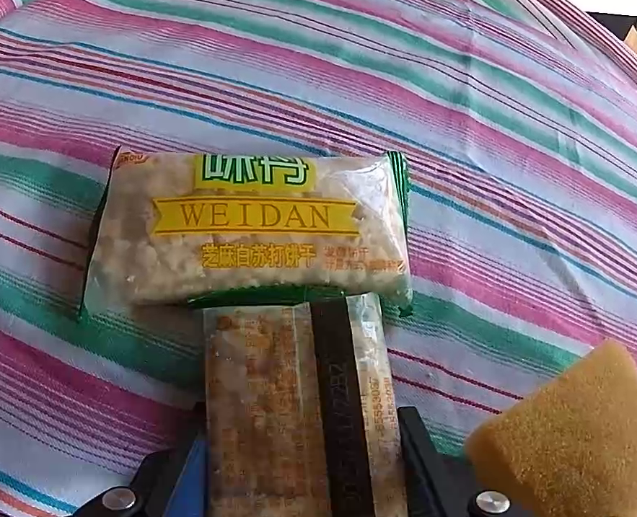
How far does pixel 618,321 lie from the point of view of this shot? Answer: The depth is 16.6 cm.
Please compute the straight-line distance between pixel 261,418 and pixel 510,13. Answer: Straight line: 36.8 cm.
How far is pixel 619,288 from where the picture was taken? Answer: 17.8 cm from the camera.
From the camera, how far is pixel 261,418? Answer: Pixel 261,418 sits about 9.9 cm away.
